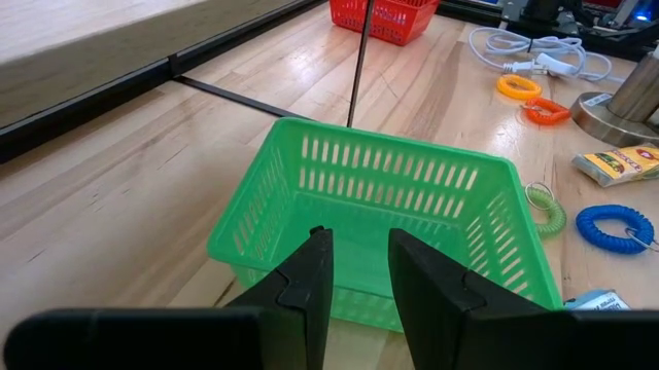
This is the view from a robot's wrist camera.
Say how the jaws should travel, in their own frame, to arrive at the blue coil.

To bring the fingertips to the blue coil, the gripper must move 7.9 inches to the right, 2.6 inches down and 4.5 inches forward.

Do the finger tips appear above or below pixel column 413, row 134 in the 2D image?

The finger tips appear below pixel column 413, row 134 in the 2D image.

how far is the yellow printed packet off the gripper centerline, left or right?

The horizontal offset in the image from the tool tip to the yellow printed packet is 9.5 inches to the right.

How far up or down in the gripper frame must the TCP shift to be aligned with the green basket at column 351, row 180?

In the gripper's frame, the vertical correction needed to align with the green basket at column 351, row 180 is 0.8 inches down.

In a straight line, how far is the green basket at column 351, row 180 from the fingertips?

Right now, the green basket is 5.1 inches from the gripper tips.

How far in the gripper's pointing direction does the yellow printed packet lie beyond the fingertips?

To be level with the yellow printed packet, the gripper must still advance 7.2 inches.

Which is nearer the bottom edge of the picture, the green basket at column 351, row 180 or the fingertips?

The fingertips are closer to the bottom edge than the green basket at column 351, row 180.

